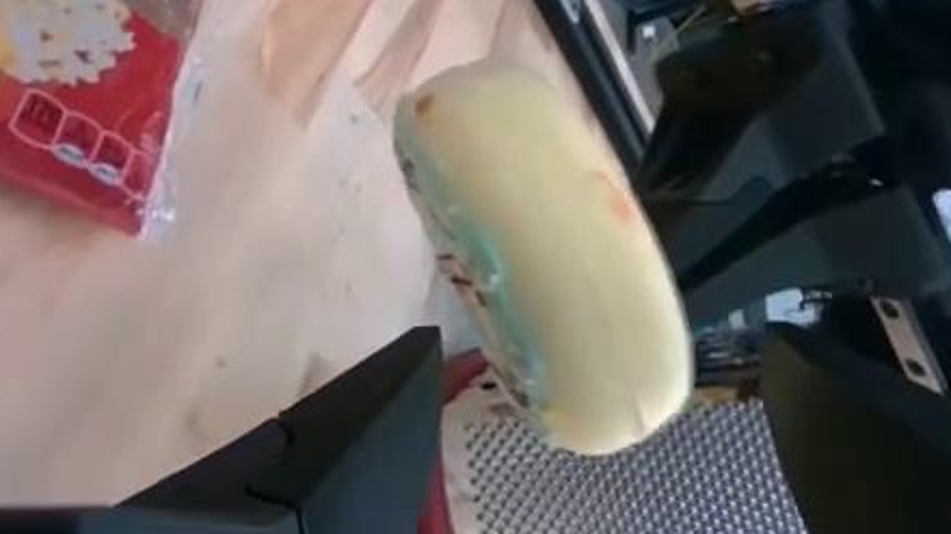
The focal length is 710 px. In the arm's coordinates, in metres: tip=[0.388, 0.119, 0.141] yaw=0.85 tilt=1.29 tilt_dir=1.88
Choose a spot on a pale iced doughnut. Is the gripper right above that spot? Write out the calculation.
Pale iced doughnut: pixel (547, 249)
Spot straight below the gripper: (621, 362)
Gap right in the picture ≈ -0.018 m
Gap up in the picture ≈ 0.012 m
Picture right, in the arm's axes = (cos(yaw), sin(yaw)) = (cos(0.85), sin(0.85)) = (0.660, 0.751)
Picture up, in the arm's axes = (-sin(yaw), cos(yaw)) = (-0.751, 0.660)
Move = gap right × picture right + gap up × picture up = -0.018 × (0.660, 0.751) + 0.012 × (-0.751, 0.660) = (-0.021, -0.006) m
Target = tip + move = (0.388, 0.119) + (-0.021, -0.006) = (0.367, 0.113) m
Distance to move = √((-0.021)² + (-0.006)²) = 0.022 m
Lined up (within 0.02 m)? 0.022 ≥ 0.02, so no
